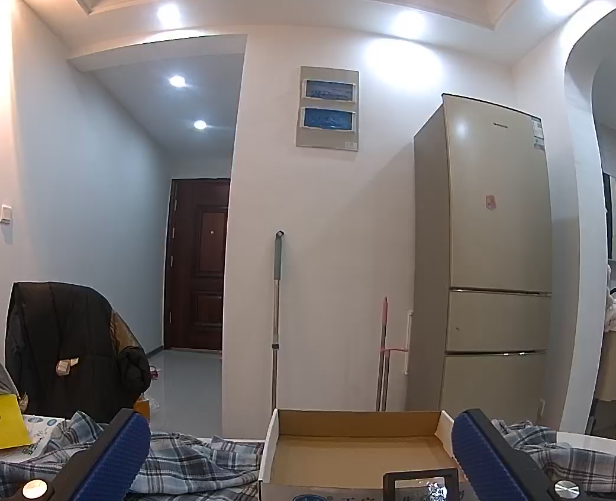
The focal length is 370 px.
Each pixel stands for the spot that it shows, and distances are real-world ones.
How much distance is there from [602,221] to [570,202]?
22.3 centimetres

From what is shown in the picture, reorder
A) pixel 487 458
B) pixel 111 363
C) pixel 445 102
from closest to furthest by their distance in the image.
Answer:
pixel 487 458 → pixel 111 363 → pixel 445 102

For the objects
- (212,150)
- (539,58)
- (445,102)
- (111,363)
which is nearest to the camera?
(111,363)

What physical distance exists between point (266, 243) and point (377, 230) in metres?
0.553

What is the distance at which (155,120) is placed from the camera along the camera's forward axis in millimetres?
3238

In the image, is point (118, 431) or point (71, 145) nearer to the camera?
point (118, 431)

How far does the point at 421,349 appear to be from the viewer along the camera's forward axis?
1588 millimetres

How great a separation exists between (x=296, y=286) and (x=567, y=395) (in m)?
1.488

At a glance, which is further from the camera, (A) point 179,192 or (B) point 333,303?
(A) point 179,192

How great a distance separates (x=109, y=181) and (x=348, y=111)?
212.5 cm

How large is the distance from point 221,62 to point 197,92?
1.716 feet

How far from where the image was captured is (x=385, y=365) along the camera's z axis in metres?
1.498

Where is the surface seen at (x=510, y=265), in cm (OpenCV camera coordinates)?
(81.9, 3.6, 131.5)

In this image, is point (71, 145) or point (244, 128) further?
point (71, 145)

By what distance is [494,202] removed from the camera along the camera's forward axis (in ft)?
4.378

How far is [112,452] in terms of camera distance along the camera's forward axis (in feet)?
0.233

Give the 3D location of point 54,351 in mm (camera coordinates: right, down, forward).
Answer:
(-1009, 361, 1147)

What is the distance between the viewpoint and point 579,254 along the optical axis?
141.6cm

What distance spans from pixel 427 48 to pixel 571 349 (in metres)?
1.890

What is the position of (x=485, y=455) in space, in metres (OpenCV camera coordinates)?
(0.048, 0.053, 0.077)

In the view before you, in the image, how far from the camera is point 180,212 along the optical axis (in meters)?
4.403

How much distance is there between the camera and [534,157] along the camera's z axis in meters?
1.358

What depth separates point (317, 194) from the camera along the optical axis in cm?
181.6
